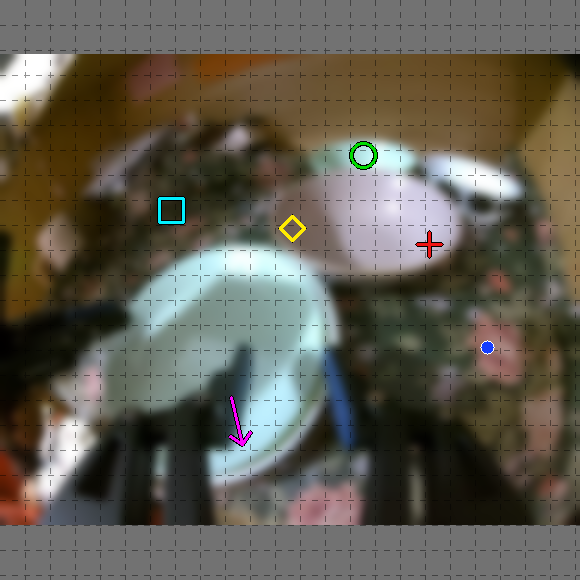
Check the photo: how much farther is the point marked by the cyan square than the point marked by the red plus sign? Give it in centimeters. 19.0 centimetres
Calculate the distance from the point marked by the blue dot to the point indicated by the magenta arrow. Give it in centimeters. 17.5 centimetres
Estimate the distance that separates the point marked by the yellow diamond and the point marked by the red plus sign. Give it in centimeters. 11.9 centimetres
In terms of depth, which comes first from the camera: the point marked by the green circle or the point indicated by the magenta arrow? the point indicated by the magenta arrow
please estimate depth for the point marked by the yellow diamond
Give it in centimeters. 19.9 centimetres
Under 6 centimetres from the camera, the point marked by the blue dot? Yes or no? no
